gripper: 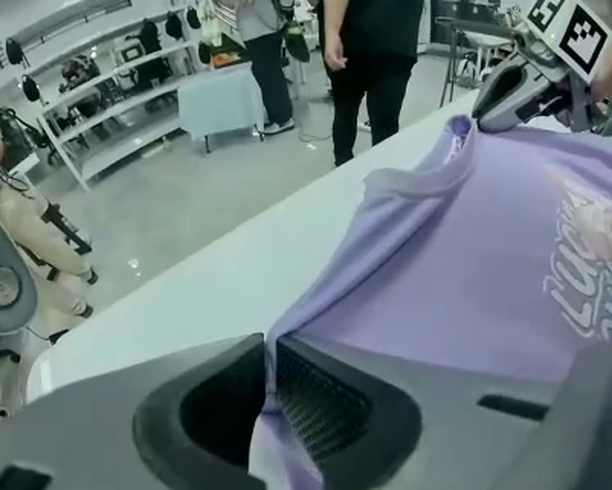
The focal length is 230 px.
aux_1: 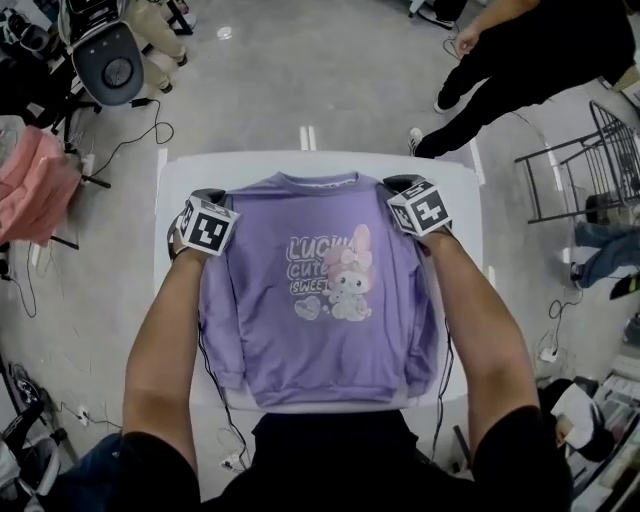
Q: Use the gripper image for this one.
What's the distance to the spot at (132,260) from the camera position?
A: approximately 1.20m
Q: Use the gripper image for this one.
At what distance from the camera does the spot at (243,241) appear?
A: approximately 0.17m
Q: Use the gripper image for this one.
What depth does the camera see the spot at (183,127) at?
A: approximately 1.66m
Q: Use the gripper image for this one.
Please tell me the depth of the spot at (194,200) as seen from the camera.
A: approximately 1.53m
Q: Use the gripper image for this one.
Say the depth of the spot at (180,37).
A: approximately 1.65m
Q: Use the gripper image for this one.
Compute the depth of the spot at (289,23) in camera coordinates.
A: approximately 1.29m
